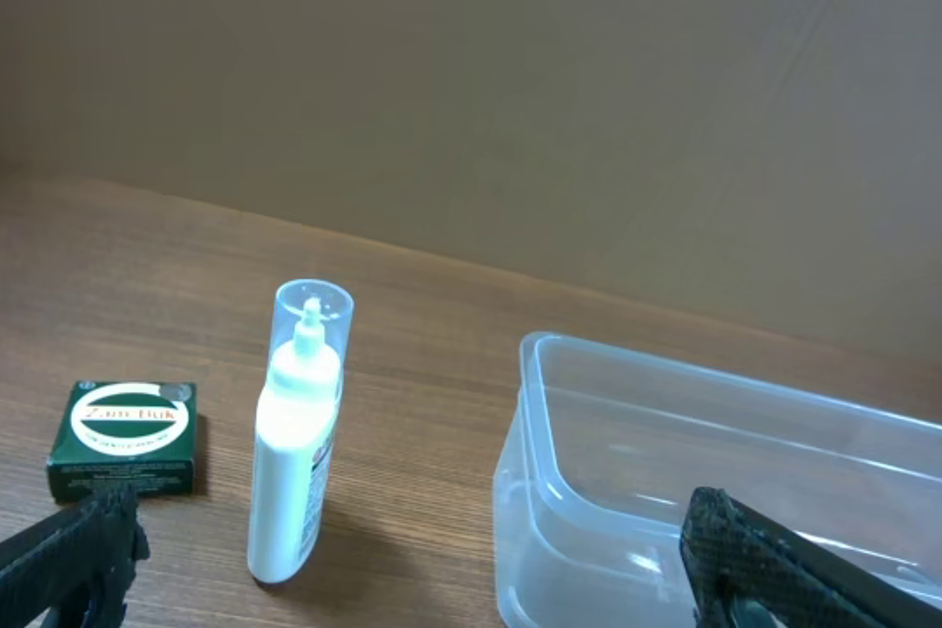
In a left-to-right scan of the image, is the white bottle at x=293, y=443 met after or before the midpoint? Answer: before
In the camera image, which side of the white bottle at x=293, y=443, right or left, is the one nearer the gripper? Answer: right
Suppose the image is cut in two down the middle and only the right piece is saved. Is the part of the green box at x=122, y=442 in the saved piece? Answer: no
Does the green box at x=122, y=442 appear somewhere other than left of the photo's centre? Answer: no
